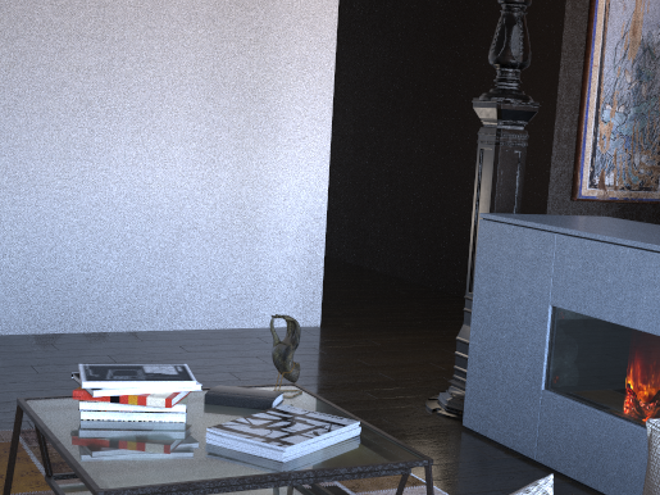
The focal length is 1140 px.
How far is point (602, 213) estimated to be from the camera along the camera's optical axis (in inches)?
284

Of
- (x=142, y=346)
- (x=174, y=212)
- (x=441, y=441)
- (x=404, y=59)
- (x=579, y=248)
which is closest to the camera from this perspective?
(x=579, y=248)

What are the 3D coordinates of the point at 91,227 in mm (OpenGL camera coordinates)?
(-1187, 93, -5809)

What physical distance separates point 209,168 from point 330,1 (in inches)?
43.8

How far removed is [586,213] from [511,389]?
3312mm

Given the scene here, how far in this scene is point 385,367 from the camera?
5.42 metres

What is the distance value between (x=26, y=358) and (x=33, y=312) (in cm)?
58

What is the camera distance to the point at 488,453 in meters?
4.04

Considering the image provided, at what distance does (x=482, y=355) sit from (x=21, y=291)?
100 inches

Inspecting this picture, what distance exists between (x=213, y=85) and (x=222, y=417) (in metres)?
3.45

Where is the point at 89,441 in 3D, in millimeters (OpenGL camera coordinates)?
(-531, -430, -2528)

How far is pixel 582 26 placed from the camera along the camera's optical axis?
695 cm

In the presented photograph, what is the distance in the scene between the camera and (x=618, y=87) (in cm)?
706

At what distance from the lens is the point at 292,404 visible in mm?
2956

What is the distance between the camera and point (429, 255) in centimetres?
828

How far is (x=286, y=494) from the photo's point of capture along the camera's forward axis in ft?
9.44

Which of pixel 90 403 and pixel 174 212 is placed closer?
pixel 90 403

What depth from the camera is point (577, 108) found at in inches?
276

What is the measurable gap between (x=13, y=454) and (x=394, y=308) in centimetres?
450

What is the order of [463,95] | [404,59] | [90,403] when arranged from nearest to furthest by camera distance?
[90,403], [463,95], [404,59]

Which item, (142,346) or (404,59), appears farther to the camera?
(404,59)

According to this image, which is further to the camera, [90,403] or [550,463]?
[550,463]

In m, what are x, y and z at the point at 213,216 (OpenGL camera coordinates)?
(-0.61, 0.16, -6.08)
